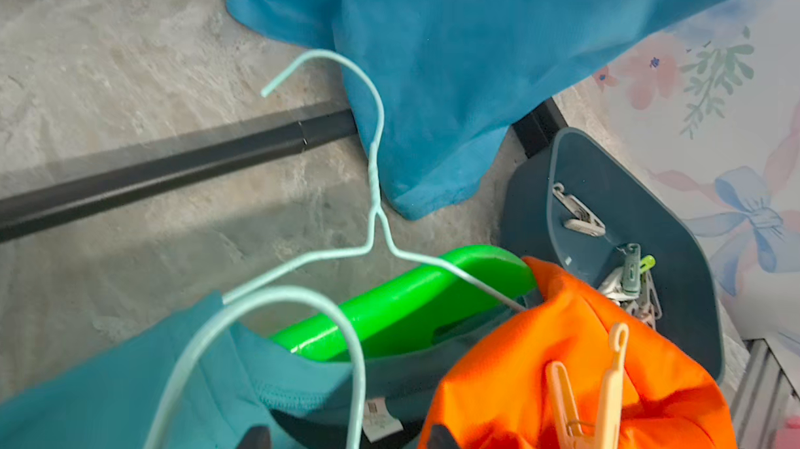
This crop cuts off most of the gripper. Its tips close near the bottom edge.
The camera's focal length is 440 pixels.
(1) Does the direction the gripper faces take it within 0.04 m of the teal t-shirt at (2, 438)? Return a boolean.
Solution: false
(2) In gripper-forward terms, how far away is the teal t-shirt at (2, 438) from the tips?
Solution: 0.015 m
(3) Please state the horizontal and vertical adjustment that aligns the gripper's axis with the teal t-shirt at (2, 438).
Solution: left 0.094 m; down 0.021 m
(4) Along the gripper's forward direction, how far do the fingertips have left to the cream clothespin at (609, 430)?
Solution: 0.065 m
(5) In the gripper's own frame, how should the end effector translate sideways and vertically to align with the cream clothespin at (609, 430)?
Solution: right 0.114 m; down 0.087 m
